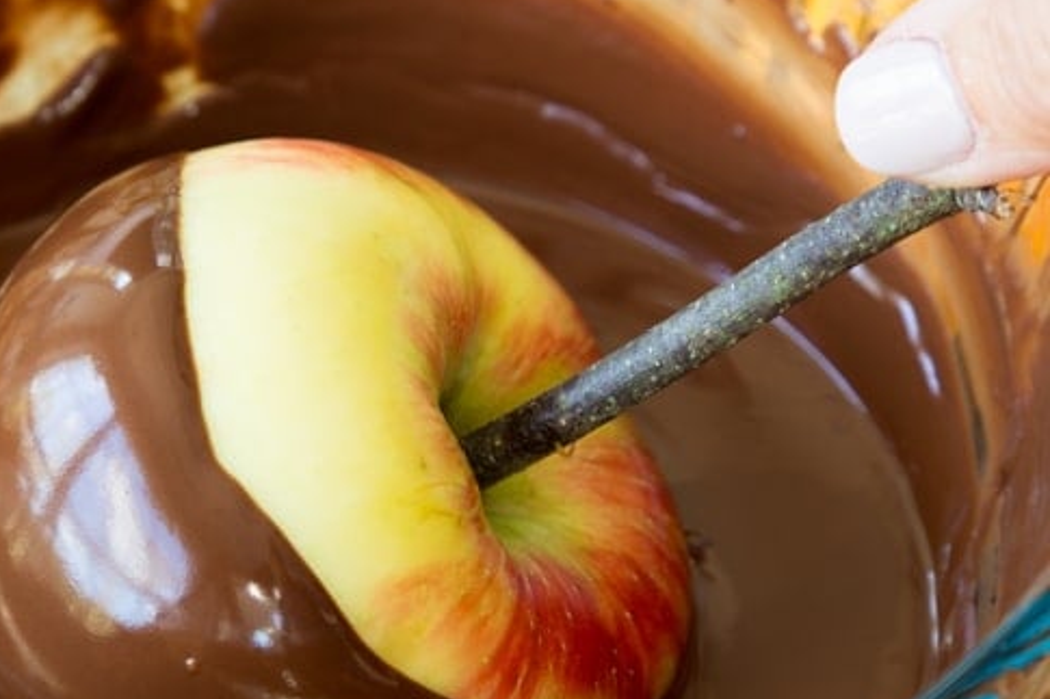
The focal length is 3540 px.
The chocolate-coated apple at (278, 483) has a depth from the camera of 36 centimeters.
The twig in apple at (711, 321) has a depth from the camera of 36 centimeters.
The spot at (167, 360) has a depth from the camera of 37 centimeters.
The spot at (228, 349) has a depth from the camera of 37 centimeters.
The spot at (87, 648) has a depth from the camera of 37 centimeters.
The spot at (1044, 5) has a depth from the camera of 32 centimeters.
